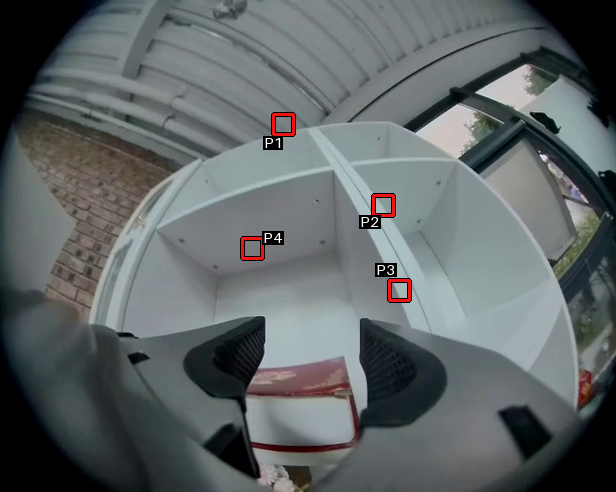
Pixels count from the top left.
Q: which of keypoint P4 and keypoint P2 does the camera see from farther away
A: Keypoint P4.
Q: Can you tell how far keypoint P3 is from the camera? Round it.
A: 11 cm.
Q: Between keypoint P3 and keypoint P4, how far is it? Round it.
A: 34 cm.
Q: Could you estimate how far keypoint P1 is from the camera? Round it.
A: 113 cm.
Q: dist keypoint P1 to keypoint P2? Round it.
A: 142 cm.
